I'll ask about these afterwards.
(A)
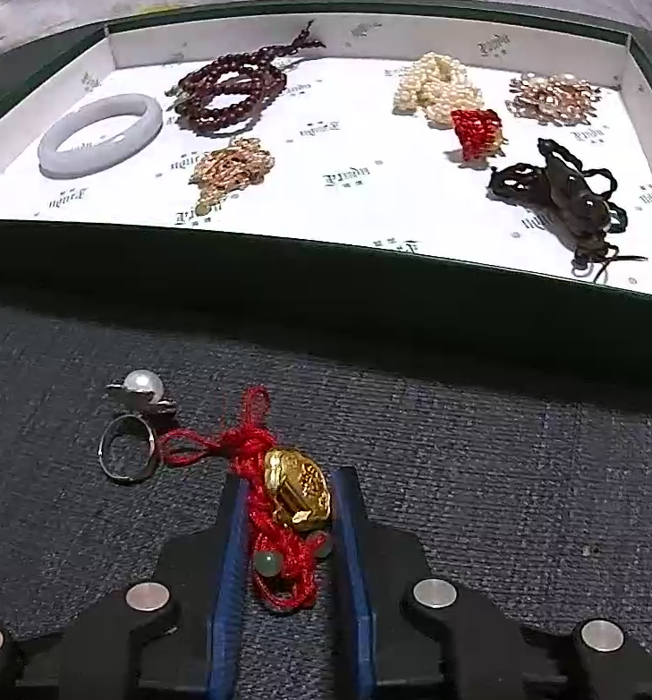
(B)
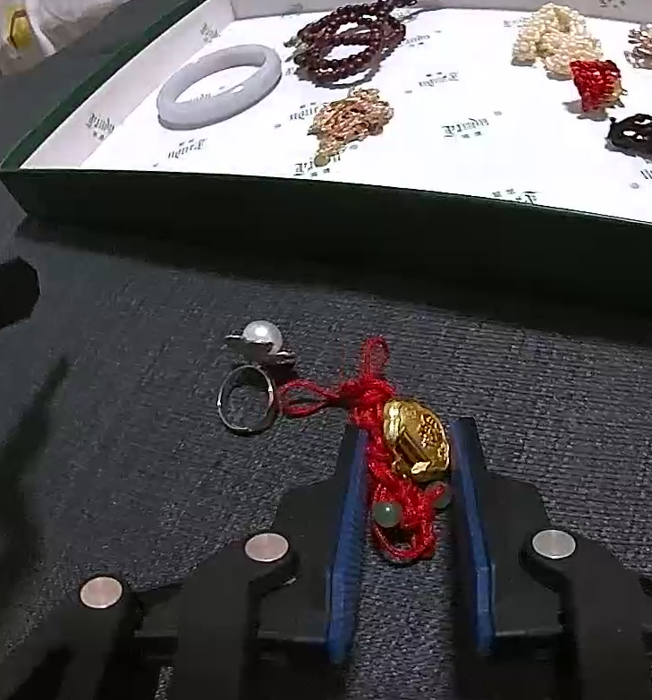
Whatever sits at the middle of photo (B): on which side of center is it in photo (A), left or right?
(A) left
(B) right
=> A
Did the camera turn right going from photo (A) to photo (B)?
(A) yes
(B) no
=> B
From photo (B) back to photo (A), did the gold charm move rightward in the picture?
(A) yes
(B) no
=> B
